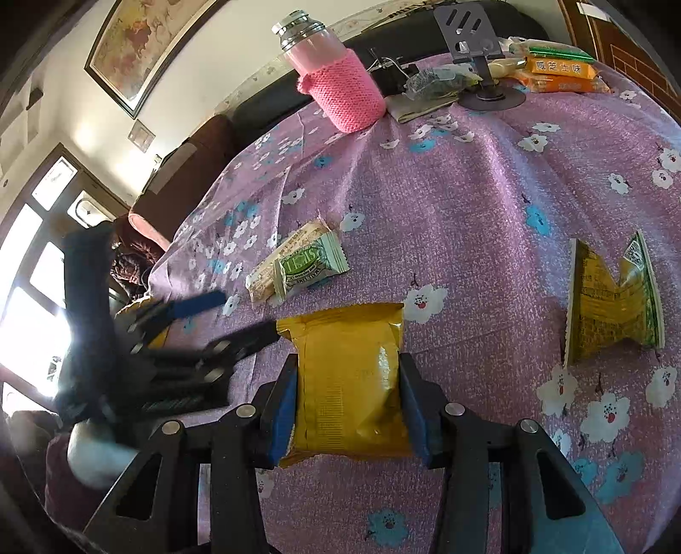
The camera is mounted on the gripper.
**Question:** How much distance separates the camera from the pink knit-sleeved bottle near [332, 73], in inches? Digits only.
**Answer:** 9

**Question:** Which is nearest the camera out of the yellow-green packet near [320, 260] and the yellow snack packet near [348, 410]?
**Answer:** yellow snack packet

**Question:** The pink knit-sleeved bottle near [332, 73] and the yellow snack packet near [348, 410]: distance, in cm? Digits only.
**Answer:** 32

